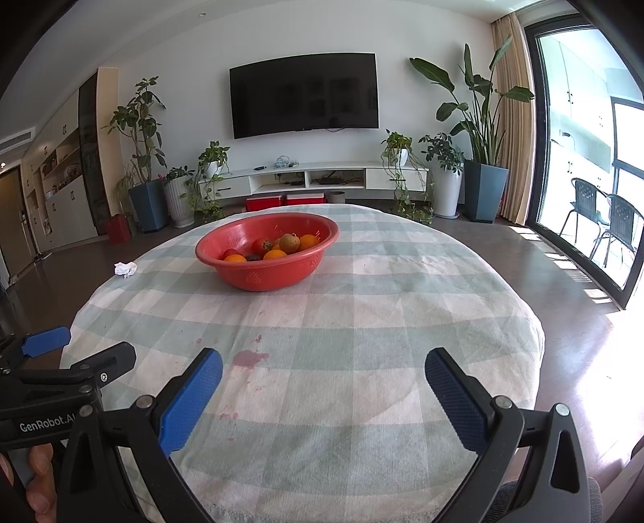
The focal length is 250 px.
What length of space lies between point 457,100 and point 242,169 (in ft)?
7.31

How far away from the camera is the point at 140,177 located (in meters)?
1.95

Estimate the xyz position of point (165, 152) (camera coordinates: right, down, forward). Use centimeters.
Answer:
(-169.6, -136.7, 200.5)

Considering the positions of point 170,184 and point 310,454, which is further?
point 170,184

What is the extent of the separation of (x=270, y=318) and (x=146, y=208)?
260.8 centimetres

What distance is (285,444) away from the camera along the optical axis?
0.461 ft

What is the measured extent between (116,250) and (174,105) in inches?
64.67

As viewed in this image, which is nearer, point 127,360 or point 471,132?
point 127,360

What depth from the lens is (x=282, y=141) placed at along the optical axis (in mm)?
2036

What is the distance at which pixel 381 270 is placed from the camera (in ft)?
1.10

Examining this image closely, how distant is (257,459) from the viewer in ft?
0.42

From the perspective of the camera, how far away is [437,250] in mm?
383

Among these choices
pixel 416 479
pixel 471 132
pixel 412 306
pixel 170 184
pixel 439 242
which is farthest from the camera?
pixel 170 184

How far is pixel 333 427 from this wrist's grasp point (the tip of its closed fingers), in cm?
7.2

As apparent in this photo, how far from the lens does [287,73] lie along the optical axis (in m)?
1.61

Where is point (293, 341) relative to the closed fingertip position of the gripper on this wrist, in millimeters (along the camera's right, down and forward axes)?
(-30, 23, 102)

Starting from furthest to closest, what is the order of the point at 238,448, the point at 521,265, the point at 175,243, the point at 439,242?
the point at 521,265
the point at 175,243
the point at 439,242
the point at 238,448

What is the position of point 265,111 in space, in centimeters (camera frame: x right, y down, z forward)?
(-51.9, -153.1, 182.5)

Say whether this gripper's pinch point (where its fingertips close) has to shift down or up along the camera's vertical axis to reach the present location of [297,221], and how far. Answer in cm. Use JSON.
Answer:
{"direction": "up", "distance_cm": 13.1}

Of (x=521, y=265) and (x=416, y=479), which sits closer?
(x=416, y=479)

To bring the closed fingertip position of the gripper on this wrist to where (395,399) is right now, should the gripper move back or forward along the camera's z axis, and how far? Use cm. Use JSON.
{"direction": "forward", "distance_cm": 3.9}

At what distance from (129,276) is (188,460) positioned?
378 mm

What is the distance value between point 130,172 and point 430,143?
315.5 cm

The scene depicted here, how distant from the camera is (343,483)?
0.373ft

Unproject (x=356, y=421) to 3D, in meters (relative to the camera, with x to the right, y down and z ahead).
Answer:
(0.024, 0.102, 0.155)

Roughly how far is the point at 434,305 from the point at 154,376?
1.006ft

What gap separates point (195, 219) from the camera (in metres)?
2.21
